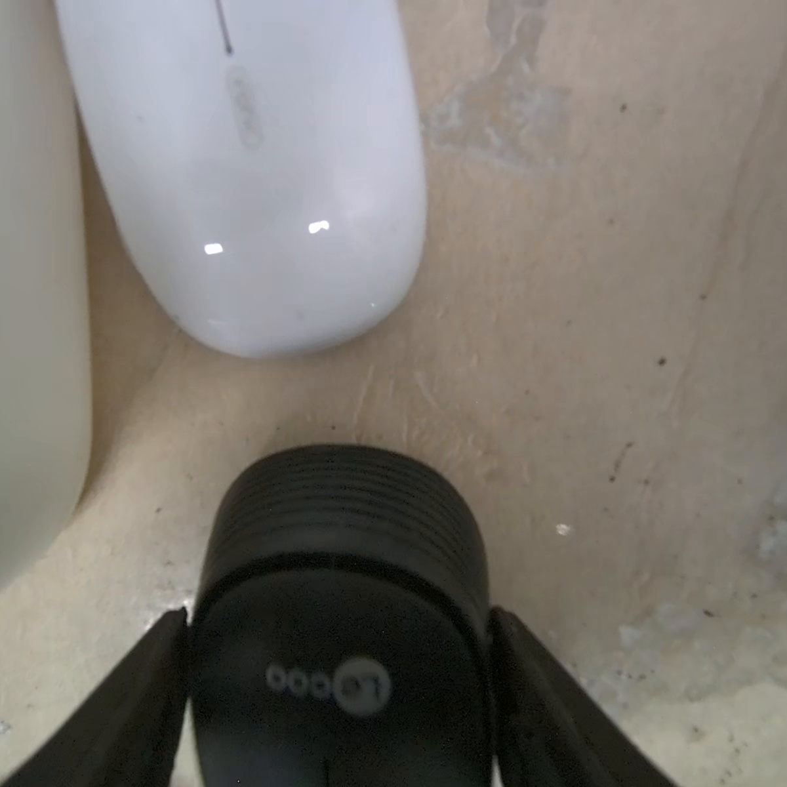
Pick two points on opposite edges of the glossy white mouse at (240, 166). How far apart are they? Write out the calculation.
True size ≈ 5.6 cm
Opposite edges: (103, 188), (421, 139)
Apparent size = √((421 - 103)² + (188 - 139)²) = 322 px
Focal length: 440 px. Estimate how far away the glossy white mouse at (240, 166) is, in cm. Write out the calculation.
Distance from the camera = focal length × true size / apparent size = 440 × 5.6 / 322 = 7.7 cm
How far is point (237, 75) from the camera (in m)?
0.069
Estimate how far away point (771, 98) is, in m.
0.093
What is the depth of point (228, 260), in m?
0.076
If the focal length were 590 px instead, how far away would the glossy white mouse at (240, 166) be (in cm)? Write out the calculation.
Distance from the camera = focal length × true size / apparent size = 590 × 5.6 / 322 = 10.3 cm
